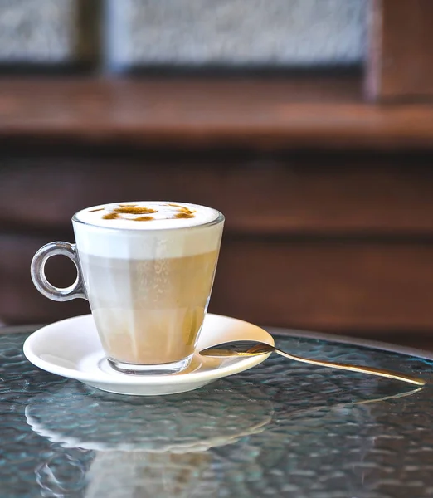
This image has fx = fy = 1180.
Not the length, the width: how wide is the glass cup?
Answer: 3.9 inches
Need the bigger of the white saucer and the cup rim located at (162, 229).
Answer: The white saucer
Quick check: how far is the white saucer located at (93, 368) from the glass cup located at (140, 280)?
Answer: 2.5 inches
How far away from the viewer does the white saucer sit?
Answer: 26.8 inches
